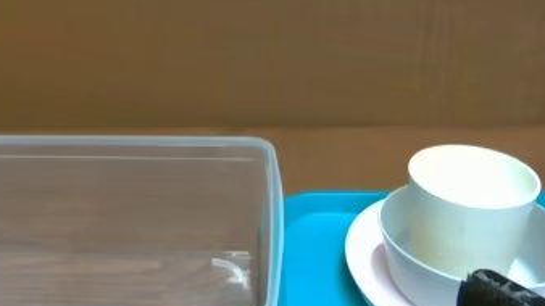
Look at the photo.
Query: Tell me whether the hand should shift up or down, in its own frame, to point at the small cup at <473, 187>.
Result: Down
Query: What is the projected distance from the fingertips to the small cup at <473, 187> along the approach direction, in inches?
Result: About 7.6 in
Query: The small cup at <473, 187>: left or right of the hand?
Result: Right
